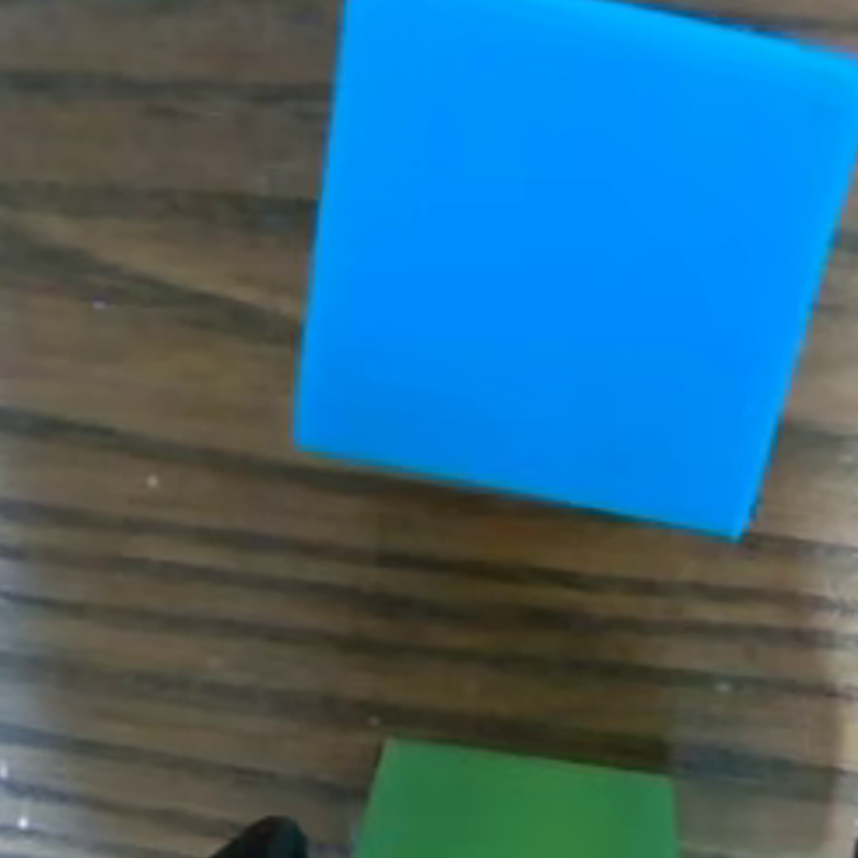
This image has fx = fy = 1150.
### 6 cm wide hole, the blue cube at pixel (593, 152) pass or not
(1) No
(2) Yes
(2) Yes

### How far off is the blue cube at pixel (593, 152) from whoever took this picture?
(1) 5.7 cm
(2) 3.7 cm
(1) 5.7 cm

